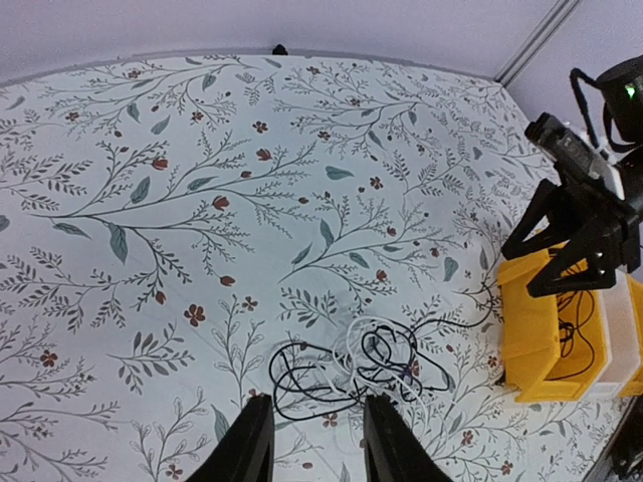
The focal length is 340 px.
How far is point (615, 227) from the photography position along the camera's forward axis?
0.182 meters

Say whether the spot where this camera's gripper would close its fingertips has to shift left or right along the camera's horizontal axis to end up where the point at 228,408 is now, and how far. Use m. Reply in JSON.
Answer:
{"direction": "left", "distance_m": 0.068}

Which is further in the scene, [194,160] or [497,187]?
[497,187]

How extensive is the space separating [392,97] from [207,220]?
329 millimetres

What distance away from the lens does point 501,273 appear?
1.188 feet

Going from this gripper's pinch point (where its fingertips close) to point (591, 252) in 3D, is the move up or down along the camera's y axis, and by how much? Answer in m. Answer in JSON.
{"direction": "up", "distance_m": 0.040}

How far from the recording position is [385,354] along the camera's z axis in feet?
0.944

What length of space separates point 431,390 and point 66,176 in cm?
39.8

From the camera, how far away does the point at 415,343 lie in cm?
30.2

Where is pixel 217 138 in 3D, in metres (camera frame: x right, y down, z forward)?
(-0.104, -0.101, 0.334)

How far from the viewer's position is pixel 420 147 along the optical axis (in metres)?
0.433

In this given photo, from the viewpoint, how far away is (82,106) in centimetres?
29.8

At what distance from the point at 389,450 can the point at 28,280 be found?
0.295 m

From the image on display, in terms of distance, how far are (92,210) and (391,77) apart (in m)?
0.453

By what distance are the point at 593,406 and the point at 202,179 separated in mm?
590

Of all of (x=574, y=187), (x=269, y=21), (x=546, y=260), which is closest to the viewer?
(x=574, y=187)

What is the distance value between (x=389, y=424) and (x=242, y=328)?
203 mm

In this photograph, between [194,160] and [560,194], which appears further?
[194,160]

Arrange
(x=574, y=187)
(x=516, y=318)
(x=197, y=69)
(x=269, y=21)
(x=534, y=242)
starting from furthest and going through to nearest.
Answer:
(x=269, y=21) > (x=197, y=69) > (x=516, y=318) > (x=534, y=242) > (x=574, y=187)

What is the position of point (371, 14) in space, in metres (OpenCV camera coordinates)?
(0.082, -0.345, 0.453)

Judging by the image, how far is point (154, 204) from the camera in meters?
0.281

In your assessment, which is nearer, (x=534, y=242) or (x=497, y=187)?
(x=534, y=242)

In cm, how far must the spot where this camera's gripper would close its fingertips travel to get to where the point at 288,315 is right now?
18.6

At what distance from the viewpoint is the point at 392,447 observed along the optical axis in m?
0.066

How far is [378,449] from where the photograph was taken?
7.8cm

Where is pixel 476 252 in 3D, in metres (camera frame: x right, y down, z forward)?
(0.190, 0.020, 0.382)

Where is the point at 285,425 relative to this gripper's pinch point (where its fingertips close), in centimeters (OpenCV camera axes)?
(-2.5, 9.4, 14.2)
